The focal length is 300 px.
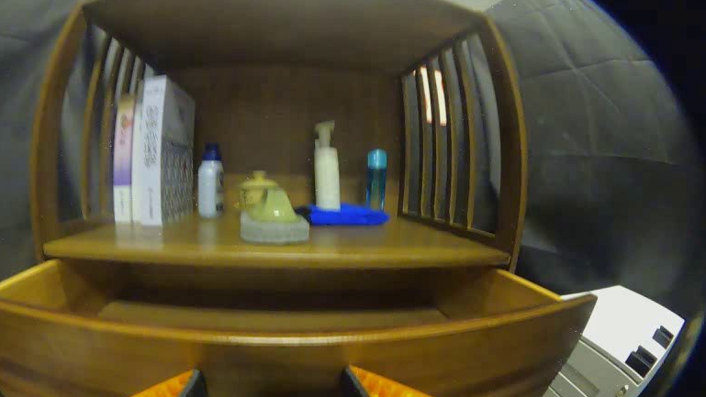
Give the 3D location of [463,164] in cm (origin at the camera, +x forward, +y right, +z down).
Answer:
(44.0, 17.1, -6.4)

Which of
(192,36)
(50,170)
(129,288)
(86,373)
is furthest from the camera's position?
(192,36)

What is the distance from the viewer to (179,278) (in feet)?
1.21

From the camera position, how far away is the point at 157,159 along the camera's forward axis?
33.4cm

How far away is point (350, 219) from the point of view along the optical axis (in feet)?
1.47

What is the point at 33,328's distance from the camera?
79 millimetres

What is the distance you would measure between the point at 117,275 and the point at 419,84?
644 mm

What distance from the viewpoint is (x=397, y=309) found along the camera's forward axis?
0.39 m

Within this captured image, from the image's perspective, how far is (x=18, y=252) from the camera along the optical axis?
405 mm

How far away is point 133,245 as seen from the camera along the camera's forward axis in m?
0.24

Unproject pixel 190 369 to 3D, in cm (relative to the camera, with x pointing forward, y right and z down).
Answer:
(10.7, -7.5, 9.5)

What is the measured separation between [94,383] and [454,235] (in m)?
0.46

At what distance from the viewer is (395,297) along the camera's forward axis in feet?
1.42

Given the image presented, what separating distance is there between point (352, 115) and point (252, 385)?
1.947 feet

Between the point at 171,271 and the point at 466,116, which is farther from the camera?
the point at 466,116

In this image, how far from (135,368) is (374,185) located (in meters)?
0.48

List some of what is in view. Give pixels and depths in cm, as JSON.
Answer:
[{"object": "countertop", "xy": [274, 254], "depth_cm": 25.4}, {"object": "drawer", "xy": [271, 347], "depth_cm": 11.9}]

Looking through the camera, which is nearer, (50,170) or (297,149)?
(50,170)
